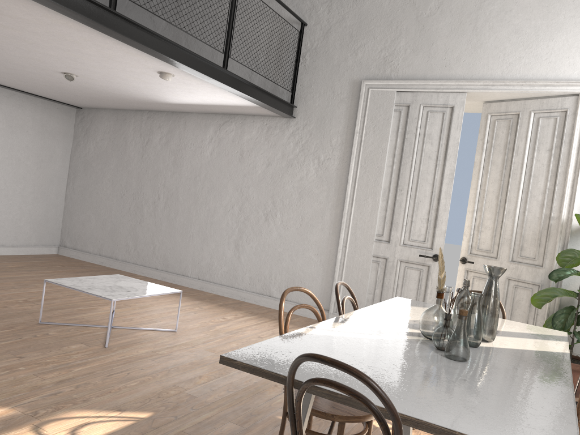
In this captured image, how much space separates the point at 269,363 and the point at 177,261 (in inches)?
226

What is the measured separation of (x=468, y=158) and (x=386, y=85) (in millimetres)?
41259

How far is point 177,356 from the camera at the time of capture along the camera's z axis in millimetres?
4053

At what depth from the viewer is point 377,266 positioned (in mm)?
5869

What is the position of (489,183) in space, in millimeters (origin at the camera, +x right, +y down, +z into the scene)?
(2231, -433, 5629)

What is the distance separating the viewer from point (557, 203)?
197 inches

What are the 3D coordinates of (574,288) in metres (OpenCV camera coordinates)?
(2.77, 0.65, 4.89)

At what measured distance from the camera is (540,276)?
16.7 ft

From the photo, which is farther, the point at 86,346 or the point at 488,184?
the point at 488,184

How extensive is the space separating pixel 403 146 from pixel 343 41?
1.54m

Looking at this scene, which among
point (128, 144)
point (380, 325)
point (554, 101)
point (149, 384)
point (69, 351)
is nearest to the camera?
point (380, 325)

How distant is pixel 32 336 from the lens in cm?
405

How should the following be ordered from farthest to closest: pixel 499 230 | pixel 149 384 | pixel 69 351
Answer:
1. pixel 499 230
2. pixel 69 351
3. pixel 149 384

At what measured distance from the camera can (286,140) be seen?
6.46 metres

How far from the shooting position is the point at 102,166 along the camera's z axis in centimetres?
802

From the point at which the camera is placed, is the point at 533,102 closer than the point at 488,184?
Yes

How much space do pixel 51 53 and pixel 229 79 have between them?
1.71 metres

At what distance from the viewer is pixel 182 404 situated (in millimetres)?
3148

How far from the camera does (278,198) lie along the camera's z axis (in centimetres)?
648

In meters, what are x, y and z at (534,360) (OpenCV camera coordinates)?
(1.12, 0.64, 2.30)

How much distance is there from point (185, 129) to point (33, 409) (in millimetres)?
5041

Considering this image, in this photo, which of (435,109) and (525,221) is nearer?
(525,221)

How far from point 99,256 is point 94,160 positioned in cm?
156
